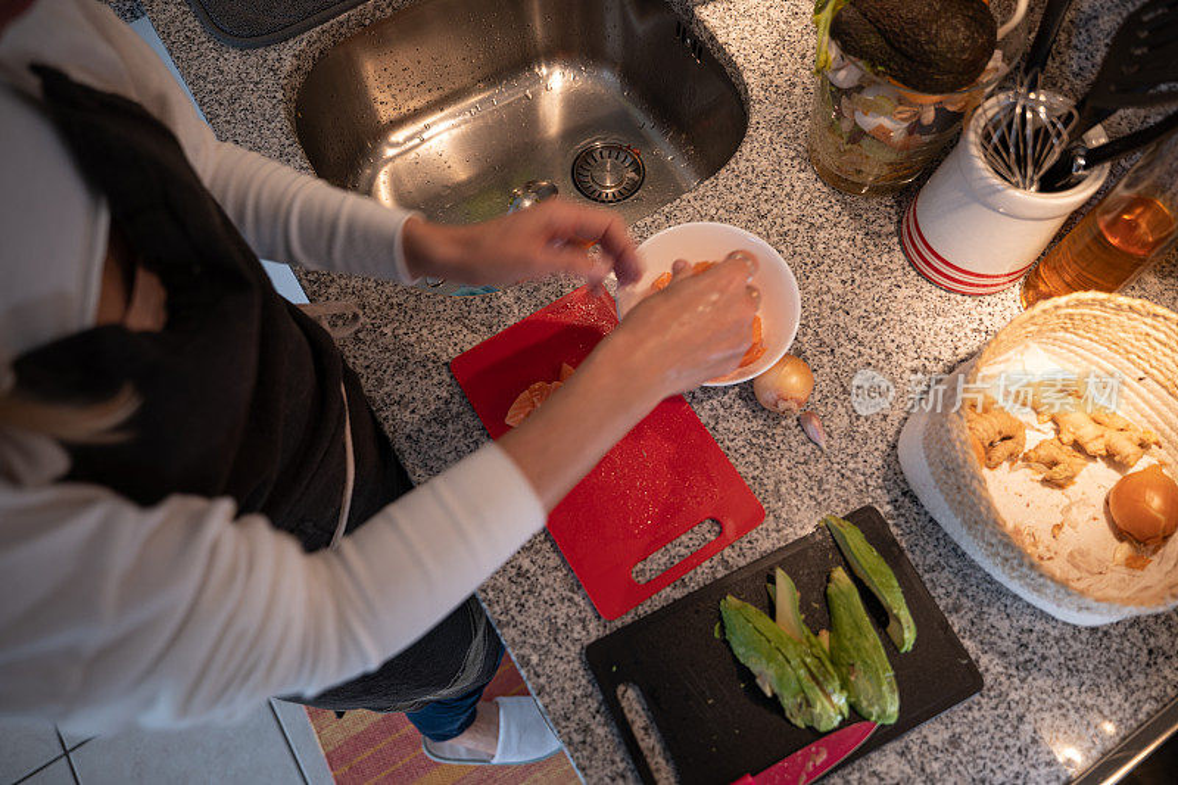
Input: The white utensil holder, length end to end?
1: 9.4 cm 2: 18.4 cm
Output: 2
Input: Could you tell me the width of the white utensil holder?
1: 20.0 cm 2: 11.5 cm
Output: 2
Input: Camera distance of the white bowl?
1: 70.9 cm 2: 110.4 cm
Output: 1
